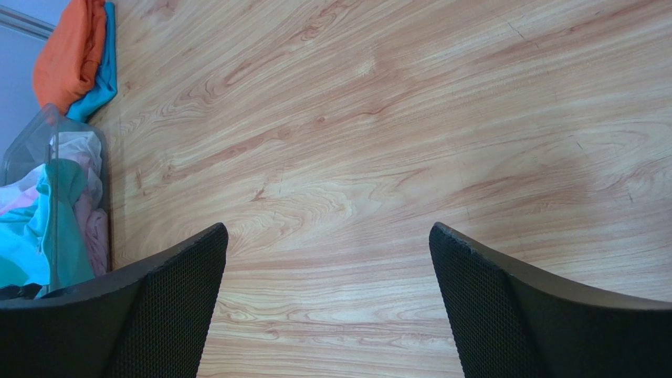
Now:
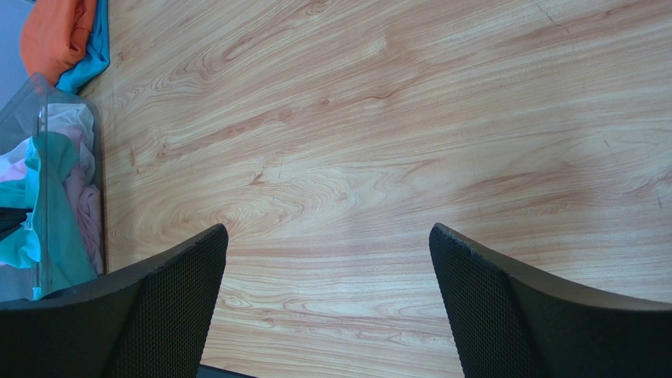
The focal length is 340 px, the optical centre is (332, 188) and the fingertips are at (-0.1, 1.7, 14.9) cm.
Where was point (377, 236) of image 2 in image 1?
[374, 243]
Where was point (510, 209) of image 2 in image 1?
[496, 211]
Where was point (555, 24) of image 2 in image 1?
[526, 40]
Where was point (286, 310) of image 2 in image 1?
[290, 321]
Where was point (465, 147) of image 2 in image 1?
[452, 155]
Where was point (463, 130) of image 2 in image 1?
[450, 140]
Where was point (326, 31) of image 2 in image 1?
[320, 55]
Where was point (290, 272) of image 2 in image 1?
[293, 283]
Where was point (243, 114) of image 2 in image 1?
[244, 134]
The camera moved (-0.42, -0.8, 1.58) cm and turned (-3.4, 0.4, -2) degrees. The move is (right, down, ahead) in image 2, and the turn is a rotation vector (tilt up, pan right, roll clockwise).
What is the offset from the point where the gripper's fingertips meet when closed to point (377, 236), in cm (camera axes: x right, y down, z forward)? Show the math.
Match in image 1: (374, 243)
Lens distortion: small
Without the rotation = (374, 243) rotated by (3.4, -0.4, 2) degrees = (370, 224)
Shift in y = 224 - 236 = -12 px
Pixels from centre = 224 - 188 = 36 px
Depth = (focal length × move down - pixels from centre × move ahead) / shift = (340 × (-0.8) - 36 × 1.58) / (-12) = (-272 - 56.88) / (-12) = -328.88 / (-12) = 27.4 cm
Right of the camera = (x - centre x) × depth / focal length = (377 - 332) × 27.4 / 340 = 3.6 cm
Down from the camera = (y - centre y) × depth / focal length = (236 - 188) × 27.4 / 340 = 3.9 cm
From the fingertips = (right, down, depth) - fingertips = (3.6, 3.9, 27.4) - (-0.1, 1.7, 14.9) = (3.7, 2.2, 12.5) cm
Between the fingers? no
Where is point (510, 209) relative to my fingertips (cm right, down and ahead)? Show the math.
Match in image 1: (496, 211)
Lens distortion: small
Without the rotation = (496, 211) rotated by (3.4, -0.4, 2) degrees = (492, 196)
Shift in x = 492 - 510 = -18 px
Pixels from centre = 492 - 332 = 160 px
Depth = (focal length × move right - pixels from centre × move ahead) / shift = (340 × (-0.42) - 160 × 1.58) / (-18) = (-142.8 - 252.8) / (-18) = -395.6 / (-18) = 22.0 cm
Right of the camera = (x - centre x) × depth / focal length = (510 - 332) × 22.0 / 340 = 11.5 cm
Down from the camera = (y - centre y) × depth / focal length = (209 - 188) × 22.0 / 340 = 1.4 cm
From the fingertips = (right, down, depth) - fingertips = (11.5, 1.4, 22.0) - (-0.1, 1.7, 14.9) = (11.6, -0.3, 7.1) cm
Between the fingers? no
